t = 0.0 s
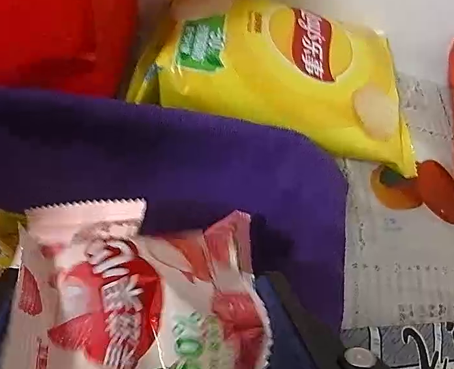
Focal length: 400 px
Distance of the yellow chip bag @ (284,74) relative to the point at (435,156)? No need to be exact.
~144 millimeters.
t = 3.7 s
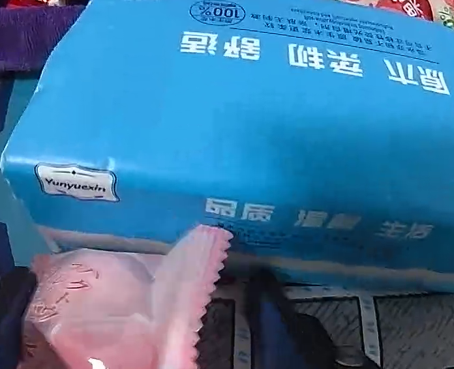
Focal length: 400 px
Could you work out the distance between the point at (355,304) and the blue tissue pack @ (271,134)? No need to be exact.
~71 millimeters.
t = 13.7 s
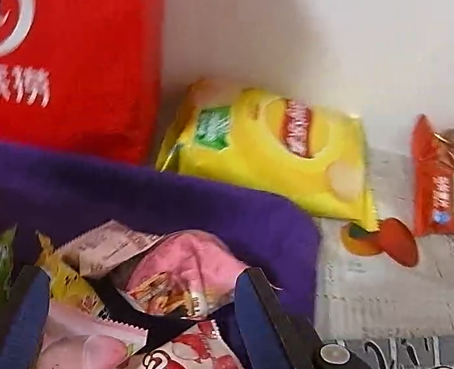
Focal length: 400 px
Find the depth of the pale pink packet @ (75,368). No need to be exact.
~178 millimeters.
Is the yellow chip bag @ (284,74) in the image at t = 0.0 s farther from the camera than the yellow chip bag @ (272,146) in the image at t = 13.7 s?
No.
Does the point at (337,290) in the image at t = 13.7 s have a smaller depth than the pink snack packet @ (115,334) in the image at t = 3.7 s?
No.
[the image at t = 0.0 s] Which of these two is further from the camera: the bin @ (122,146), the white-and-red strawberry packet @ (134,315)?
The bin.
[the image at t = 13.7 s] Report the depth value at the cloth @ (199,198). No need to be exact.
~288 millimeters.
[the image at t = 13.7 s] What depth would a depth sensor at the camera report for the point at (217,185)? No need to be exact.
~290 millimeters.
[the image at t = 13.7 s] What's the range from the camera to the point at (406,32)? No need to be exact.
~326 millimeters.
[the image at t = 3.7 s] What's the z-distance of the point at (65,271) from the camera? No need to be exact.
~99 millimeters.
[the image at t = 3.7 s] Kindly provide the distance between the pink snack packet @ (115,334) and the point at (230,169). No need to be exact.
~44 millimeters.
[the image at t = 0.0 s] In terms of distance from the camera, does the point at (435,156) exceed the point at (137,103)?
Yes.
